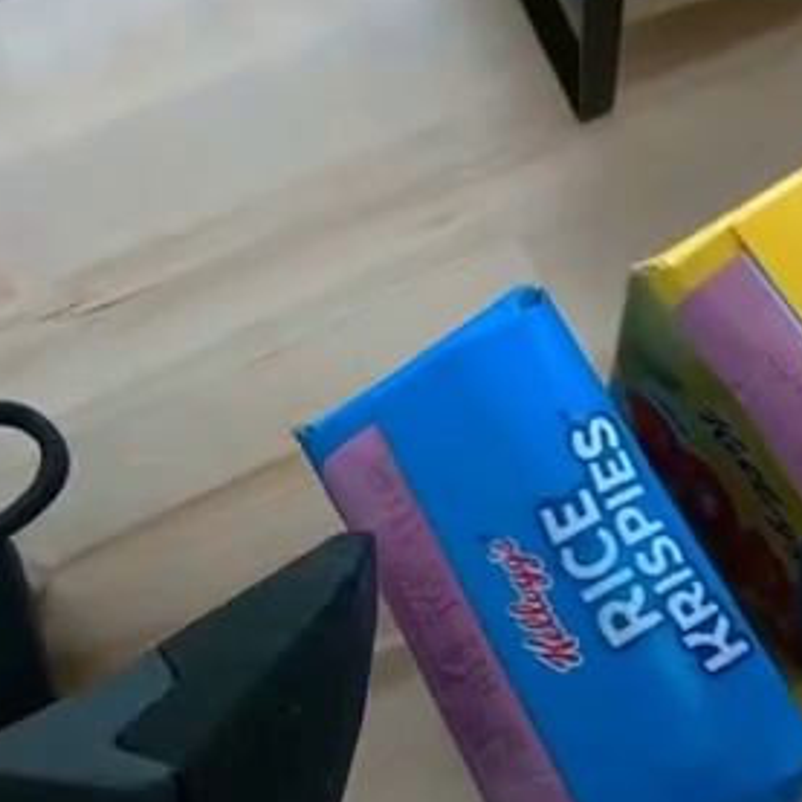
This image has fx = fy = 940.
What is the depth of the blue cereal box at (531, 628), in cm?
12.7
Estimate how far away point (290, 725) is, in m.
0.076
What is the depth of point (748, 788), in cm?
11.3
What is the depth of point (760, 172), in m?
0.270
